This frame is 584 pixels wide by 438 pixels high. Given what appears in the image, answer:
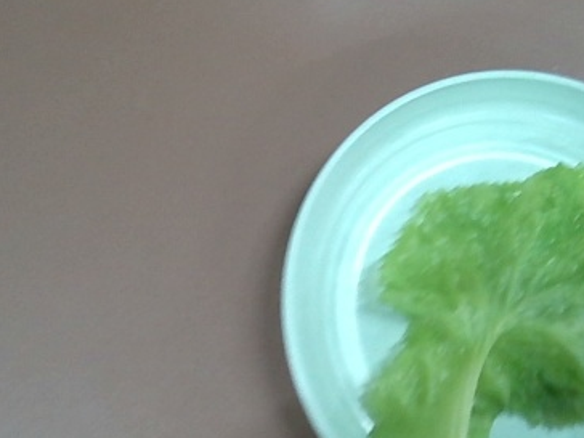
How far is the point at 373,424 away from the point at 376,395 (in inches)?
0.44

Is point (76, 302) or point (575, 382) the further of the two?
point (76, 302)

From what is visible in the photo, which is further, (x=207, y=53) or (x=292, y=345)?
(x=207, y=53)

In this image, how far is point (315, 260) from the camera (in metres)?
0.248

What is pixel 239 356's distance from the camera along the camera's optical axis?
0.258 metres

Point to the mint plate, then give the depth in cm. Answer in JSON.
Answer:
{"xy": [328, 233], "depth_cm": 25.3}

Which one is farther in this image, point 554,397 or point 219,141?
point 219,141

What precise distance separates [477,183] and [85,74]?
0.593ft

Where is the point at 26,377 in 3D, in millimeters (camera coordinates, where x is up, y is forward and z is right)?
(-65, 256, -107)

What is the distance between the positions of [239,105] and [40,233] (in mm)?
102

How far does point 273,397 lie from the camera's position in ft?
0.833

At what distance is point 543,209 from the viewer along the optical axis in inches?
9.97

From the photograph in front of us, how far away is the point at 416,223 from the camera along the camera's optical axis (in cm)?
26.1

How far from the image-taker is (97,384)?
10.05 inches

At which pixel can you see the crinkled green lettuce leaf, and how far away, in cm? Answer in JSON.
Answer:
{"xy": [535, 307], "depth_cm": 23.6}

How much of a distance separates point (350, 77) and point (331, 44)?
1.9cm

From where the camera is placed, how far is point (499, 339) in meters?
0.238

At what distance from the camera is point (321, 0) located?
304 millimetres

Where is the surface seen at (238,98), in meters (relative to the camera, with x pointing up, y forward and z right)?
(0.054, 0.290, -0.024)
